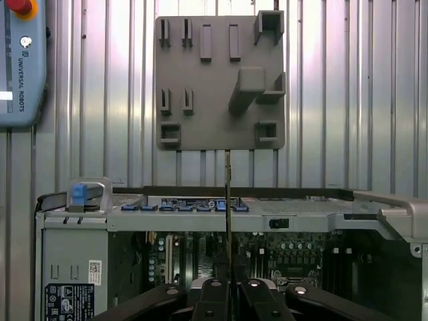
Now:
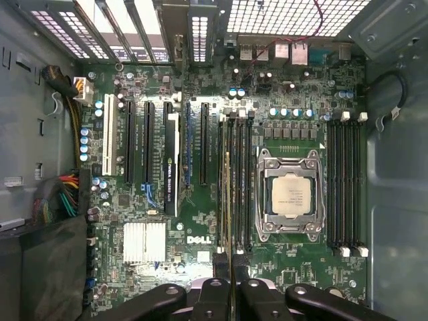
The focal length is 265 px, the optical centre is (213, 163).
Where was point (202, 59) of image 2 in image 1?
hidden
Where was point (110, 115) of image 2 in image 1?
[170, 250]
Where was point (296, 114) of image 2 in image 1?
[300, 247]
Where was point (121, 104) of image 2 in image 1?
[177, 243]
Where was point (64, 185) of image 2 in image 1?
hidden
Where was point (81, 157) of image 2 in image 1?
[150, 279]
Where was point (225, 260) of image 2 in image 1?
on the gripper
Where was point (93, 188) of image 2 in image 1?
hidden
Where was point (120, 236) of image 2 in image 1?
out of view
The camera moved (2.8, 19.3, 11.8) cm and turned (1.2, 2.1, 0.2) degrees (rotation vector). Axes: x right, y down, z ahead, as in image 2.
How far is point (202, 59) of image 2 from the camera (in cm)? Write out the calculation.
Match in image 1: hidden, so can't triangulate
Depth ≈ 28.0 cm
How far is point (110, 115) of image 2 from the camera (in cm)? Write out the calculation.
Match in image 1: (170, 250)
Lens distortion: small
Without the rotation = (170, 250) rotated by (-1.2, -2.1, -0.2) degrees = (160, 257)
Parallax in y = 257 - 115 = 142 px
Pixels from centre = 257 - 163 = 94 px
Depth = (focal length · move down - pixels from centre · move ahead) / parallax = (265 · 19.3 - 94 · 11.8) / 142 = (5114.5 - 1109.2) / 142 = 4005.3 / 142 = 28.2 cm
